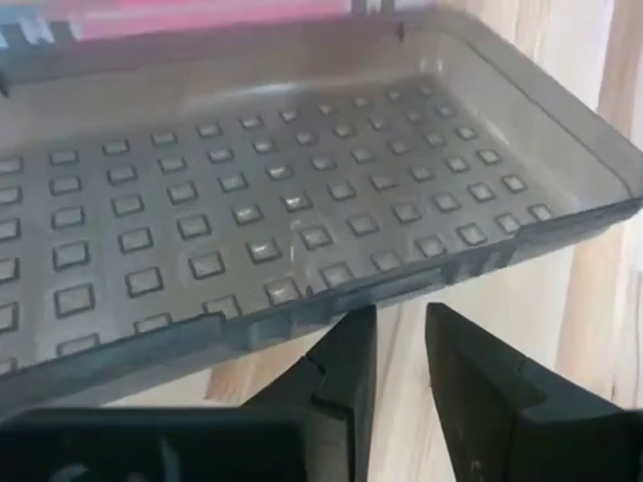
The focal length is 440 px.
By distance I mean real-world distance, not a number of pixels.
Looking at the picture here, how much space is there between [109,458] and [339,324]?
0.057 meters

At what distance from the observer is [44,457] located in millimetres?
38

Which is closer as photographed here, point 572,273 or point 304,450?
point 304,450

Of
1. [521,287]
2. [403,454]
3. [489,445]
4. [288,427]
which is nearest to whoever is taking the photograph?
[288,427]

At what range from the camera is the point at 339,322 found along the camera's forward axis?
92 millimetres

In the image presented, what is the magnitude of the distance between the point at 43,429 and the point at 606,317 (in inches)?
10.78

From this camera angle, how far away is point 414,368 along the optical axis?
206 millimetres

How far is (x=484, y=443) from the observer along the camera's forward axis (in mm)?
67

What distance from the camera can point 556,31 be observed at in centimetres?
24.6

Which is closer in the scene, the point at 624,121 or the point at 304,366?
the point at 304,366

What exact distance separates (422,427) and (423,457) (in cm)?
1.4

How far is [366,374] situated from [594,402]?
34 millimetres

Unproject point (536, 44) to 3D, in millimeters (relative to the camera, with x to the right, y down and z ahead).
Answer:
(125, -114, 241)

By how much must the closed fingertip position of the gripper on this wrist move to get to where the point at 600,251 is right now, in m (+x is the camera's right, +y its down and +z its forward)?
(0.142, -0.013, 0.129)

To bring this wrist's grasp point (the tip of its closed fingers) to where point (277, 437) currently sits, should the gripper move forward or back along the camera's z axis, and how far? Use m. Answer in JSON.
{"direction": "back", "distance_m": 0.072}

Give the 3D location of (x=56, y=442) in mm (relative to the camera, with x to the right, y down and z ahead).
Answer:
(-22, 17, 37)

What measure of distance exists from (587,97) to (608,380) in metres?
0.167

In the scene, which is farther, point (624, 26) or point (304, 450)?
point (624, 26)

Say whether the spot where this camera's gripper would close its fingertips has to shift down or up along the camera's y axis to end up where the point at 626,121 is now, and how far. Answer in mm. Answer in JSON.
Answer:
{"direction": "up", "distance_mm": 94}

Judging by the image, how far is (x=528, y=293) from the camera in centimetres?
22.4

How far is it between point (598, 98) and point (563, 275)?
0.369 feet

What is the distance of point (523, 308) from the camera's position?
22.2 centimetres

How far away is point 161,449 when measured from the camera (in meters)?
0.037

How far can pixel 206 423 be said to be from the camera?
0.036 m

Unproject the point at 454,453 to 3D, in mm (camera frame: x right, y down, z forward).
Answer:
(26, 41, 82)

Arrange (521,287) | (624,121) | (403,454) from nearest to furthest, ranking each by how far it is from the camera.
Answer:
(403,454) → (521,287) → (624,121)

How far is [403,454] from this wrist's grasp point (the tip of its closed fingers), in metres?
0.126
